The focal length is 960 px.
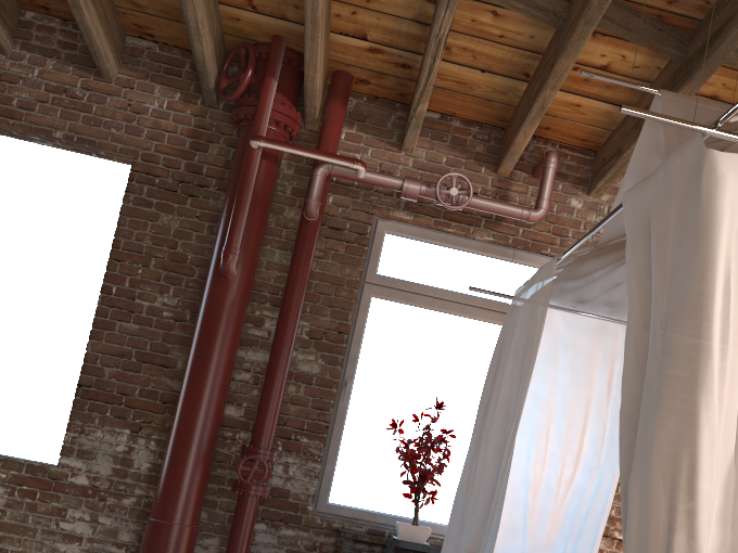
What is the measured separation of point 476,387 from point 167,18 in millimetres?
2696

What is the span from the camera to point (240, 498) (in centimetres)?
517

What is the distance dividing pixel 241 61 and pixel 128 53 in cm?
74

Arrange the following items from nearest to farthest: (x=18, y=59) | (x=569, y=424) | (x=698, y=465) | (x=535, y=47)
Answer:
(x=698, y=465), (x=569, y=424), (x=535, y=47), (x=18, y=59)

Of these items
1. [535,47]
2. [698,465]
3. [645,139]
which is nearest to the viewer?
[698,465]

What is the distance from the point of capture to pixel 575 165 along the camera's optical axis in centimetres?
590

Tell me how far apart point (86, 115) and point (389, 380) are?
2296 mm

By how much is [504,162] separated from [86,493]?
3.01 m

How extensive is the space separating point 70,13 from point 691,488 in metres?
4.85

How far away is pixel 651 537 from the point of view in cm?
207

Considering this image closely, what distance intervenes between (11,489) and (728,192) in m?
4.44

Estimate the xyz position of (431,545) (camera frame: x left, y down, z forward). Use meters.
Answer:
(-0.35, 1.50, 5.20)

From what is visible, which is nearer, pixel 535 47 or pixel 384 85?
pixel 535 47

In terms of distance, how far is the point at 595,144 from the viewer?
582 cm

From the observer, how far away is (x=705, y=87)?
4.89m

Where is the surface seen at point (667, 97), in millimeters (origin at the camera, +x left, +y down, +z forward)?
(-1012, -610, 3257)

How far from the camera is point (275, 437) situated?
5.48 meters

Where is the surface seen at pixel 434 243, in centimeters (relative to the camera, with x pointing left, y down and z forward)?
(-40, -20, 584)

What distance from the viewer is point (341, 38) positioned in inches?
209

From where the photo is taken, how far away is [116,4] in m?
5.55

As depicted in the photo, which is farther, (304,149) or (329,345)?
(329,345)

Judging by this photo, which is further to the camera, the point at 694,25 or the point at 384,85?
the point at 384,85

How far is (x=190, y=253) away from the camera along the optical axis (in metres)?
5.65
